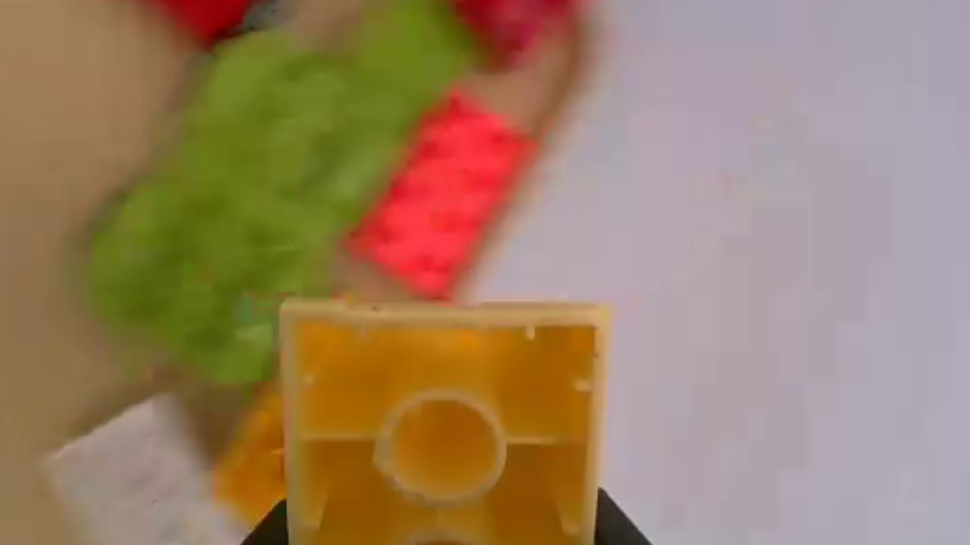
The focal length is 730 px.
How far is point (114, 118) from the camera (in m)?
0.215
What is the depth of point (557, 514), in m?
0.078
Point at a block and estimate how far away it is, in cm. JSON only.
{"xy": [444, 430], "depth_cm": 7.7}
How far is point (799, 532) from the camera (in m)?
0.265
